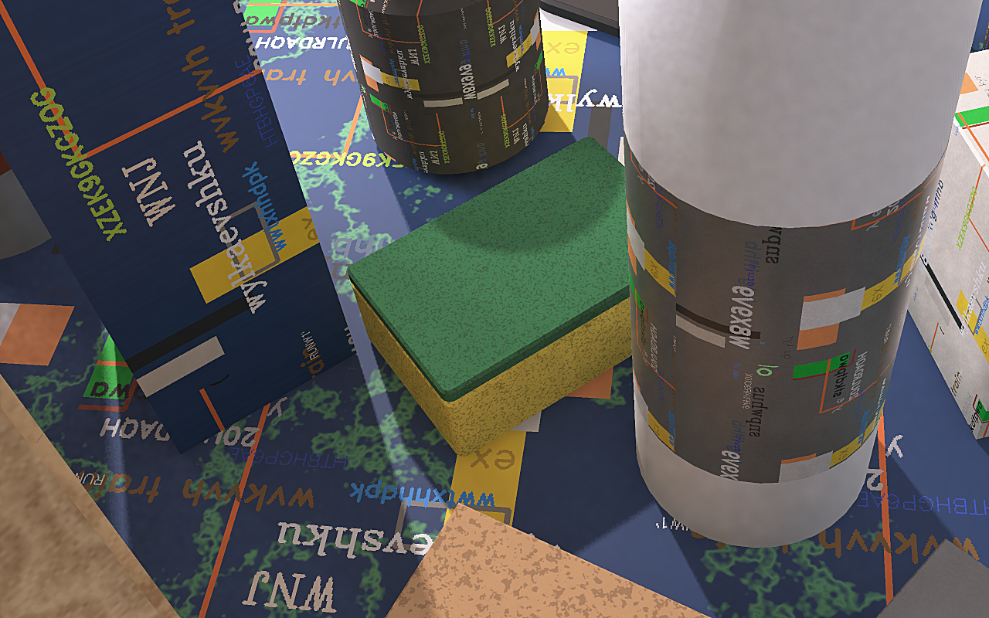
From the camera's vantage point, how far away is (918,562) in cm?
37.5

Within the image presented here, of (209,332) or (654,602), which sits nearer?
(654,602)

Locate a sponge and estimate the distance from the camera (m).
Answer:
(506, 296), 0.406 m

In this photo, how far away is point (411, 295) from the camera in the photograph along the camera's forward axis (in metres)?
0.411

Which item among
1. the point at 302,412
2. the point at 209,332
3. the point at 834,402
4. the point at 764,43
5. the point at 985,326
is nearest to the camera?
the point at 764,43

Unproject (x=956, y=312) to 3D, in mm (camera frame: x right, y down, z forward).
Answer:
(148, 1, 391)

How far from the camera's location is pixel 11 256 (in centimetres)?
50.0

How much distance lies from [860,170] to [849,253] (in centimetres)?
2.7

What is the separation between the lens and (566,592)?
344 millimetres

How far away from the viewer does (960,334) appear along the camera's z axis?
0.392 meters

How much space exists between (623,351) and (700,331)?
0.396 feet

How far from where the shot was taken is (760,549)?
383mm

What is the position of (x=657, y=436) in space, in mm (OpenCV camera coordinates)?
(49, 38, 365)

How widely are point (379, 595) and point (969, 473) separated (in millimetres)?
192

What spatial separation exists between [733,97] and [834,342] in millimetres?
86

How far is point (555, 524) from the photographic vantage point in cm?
39.6

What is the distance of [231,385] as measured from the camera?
0.421m

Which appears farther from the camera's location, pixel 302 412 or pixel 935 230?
pixel 302 412
